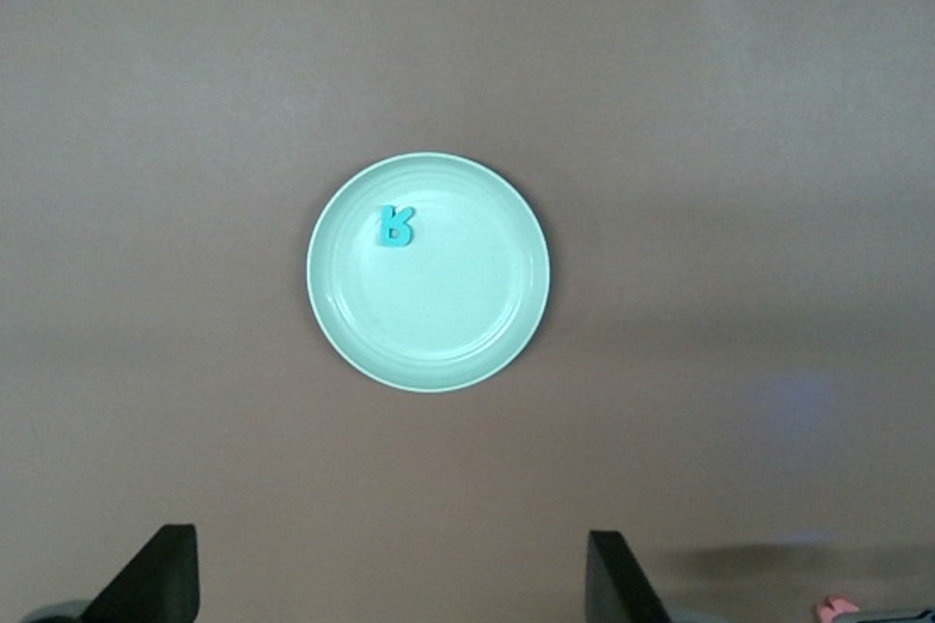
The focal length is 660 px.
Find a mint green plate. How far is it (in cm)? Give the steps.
Location: (485, 345)
Endpoints: (306, 272), (550, 272)
Size in pixels = 550 − 306 = 244 px
Physical size ≈ 20.2 cm
Distance = focal length × physical size ÷ size in pixels = 660 × 20.2 ÷ 244 = 54.6 cm
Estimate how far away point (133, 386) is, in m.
0.608
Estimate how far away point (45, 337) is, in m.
0.601
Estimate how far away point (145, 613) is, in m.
0.123
